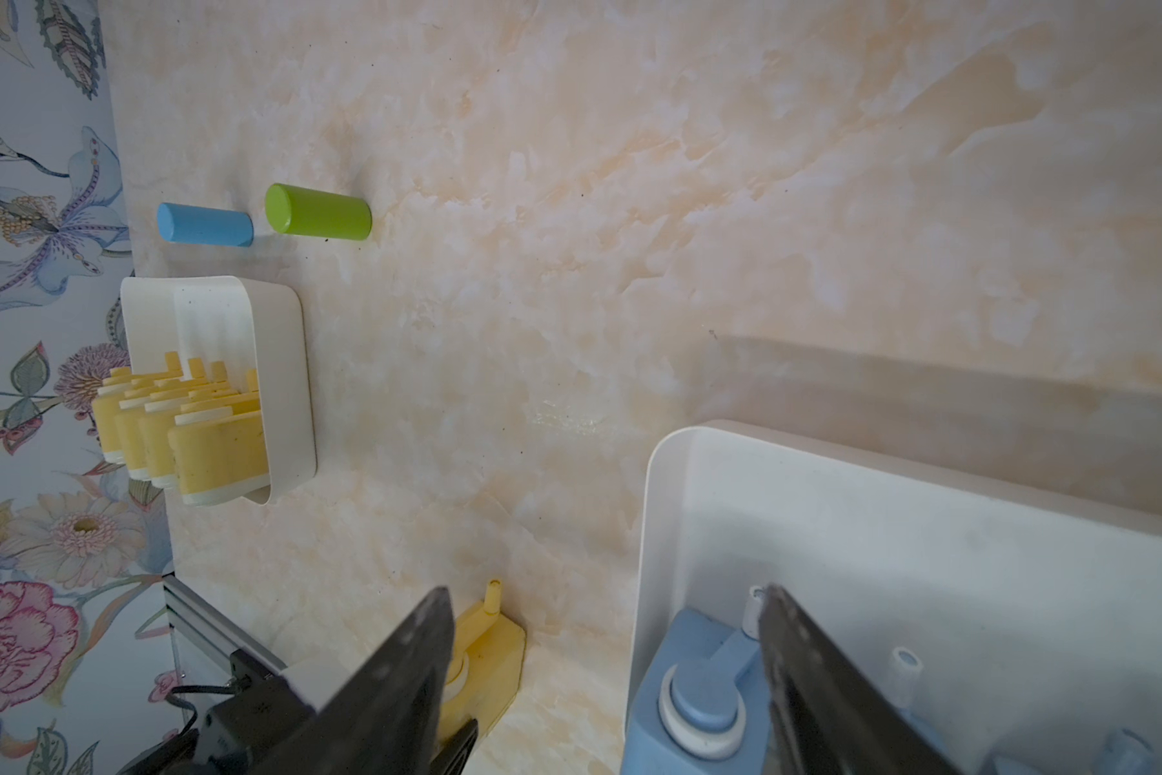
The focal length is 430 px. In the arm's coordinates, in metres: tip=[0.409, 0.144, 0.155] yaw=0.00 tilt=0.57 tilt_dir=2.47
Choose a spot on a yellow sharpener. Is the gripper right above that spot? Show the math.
Yellow sharpener: pixel (488, 644)
Spot straight below the gripper: (732, 448)
Offset right in the image ≈ -0.142 m
Offset up in the image ≈ -0.134 m
Image right, in the arm's axes = (cos(yaw), sin(yaw)) = (cos(0.00), sin(0.00)) = (1.000, 0.000)
Image up, in the arm's axes = (-sin(yaw), cos(yaw)) = (0.000, 1.000)
Move = offset right × image right + offset up × image up = -0.142 × (1.000, 0.000) + (-0.134) × (0.000, 1.000) = (-0.142, -0.134) m
Goal = tip + move = (0.409, 0.144) + (-0.142, -0.134) = (0.267, 0.010) m
Length of the move = √((-0.142)² + (-0.134)²) = 0.195 m
Lined up (within 0.02 m)? 0.195 ≥ 0.02, so no
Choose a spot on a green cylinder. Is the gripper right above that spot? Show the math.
Green cylinder: pixel (303, 211)
Spot straight below the gripper: (732, 448)
Offset right in the image ≈ -0.272 m
Offset up in the image ≈ 0.123 m
Image right, in the arm's axes = (cos(yaw), sin(yaw)) = (cos(0.00), sin(0.00)) = (1.000, 0.000)
Image up, in the arm's axes = (-sin(yaw), cos(yaw)) = (0.000, 1.000)
Move = offset right × image right + offset up × image up = -0.272 × (1.000, 0.000) + 0.123 × (0.000, 1.000) = (-0.272, 0.123) m
Goal = tip + move = (0.409, 0.144) + (-0.272, 0.123) = (0.137, 0.267) m
Length of the move = √((-0.272)² + 0.123²) = 0.299 m
Lined up (within 0.02 m)? 0.299 ≥ 0.02, so no
